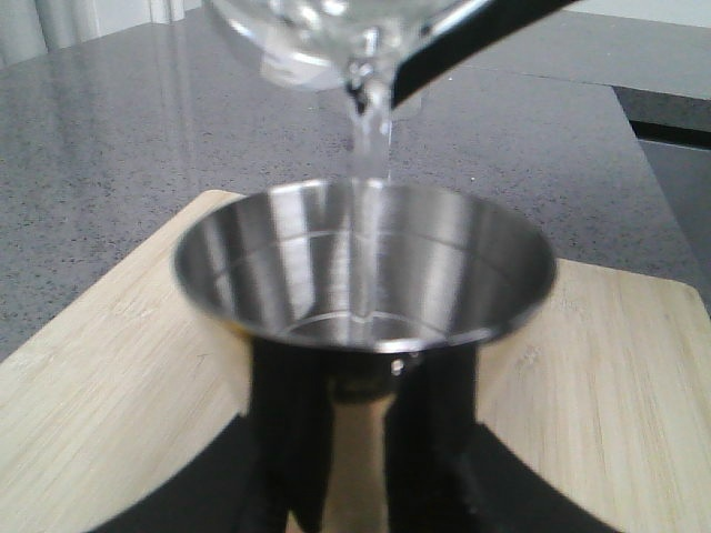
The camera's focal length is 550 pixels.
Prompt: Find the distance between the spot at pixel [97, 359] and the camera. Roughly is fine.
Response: 21 centimetres.

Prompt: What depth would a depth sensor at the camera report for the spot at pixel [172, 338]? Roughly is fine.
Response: 22 centimetres.

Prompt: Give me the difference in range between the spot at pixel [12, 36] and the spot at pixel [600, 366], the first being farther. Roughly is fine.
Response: 35 centimetres.

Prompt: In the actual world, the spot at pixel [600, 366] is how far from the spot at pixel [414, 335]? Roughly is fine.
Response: 13 centimetres.

